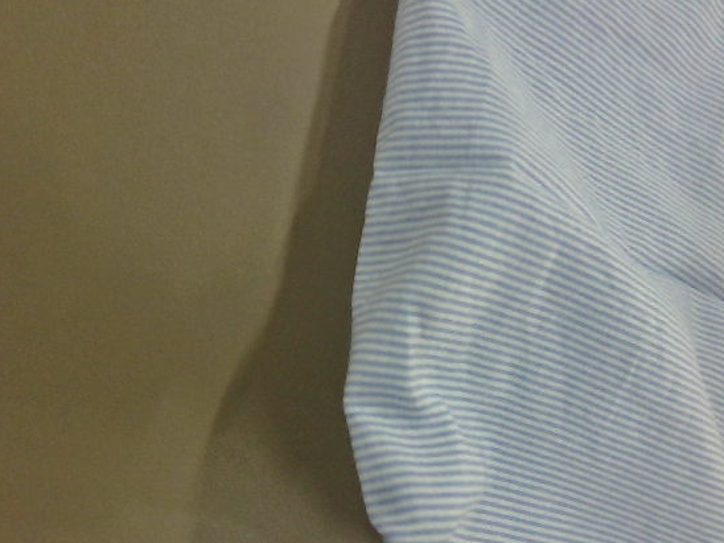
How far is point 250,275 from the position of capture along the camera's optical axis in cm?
17.2

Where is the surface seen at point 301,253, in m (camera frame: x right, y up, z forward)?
(-0.017, 0.005, 0.178)

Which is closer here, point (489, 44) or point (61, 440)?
point (61, 440)

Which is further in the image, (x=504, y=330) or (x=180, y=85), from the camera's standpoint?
(x=504, y=330)

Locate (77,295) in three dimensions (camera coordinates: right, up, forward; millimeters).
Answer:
(-73, -6, 156)

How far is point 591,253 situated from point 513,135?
0.043 m

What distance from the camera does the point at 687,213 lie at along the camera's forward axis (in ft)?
0.737

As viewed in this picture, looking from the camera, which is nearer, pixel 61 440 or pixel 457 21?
pixel 61 440

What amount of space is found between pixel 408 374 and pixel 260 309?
0.045 metres

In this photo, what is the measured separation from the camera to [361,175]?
7.31 inches

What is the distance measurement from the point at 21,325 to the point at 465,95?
132 mm

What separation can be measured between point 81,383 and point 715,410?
8.44 inches

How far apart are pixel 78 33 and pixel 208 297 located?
7.5 centimetres

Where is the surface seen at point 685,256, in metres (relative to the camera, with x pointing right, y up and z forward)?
(0.115, 0.005, 0.221)

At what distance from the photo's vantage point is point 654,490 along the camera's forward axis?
0.202 meters

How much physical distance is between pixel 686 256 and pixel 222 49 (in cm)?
17.2

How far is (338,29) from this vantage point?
0.601ft

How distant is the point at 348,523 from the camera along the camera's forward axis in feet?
0.600

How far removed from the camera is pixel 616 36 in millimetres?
216

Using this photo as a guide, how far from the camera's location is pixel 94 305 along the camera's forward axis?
0.517 feet

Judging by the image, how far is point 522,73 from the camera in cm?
19.7
